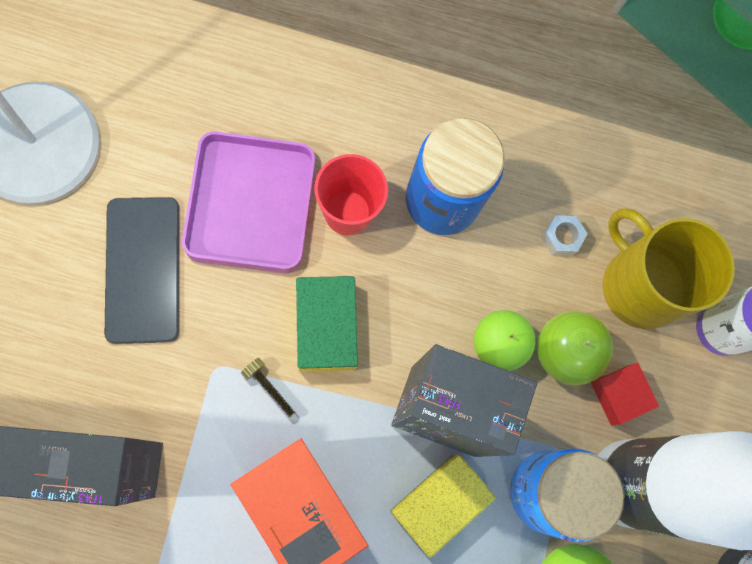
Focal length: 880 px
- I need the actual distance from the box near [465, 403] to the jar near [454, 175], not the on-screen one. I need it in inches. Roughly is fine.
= 8
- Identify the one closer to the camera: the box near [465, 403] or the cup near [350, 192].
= box
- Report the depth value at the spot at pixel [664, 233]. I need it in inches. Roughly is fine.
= 35
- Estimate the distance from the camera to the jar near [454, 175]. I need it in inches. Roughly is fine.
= 31
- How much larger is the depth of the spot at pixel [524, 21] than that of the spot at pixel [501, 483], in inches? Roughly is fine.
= 41
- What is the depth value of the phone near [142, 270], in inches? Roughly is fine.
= 35
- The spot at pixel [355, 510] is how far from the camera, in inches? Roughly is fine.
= 34
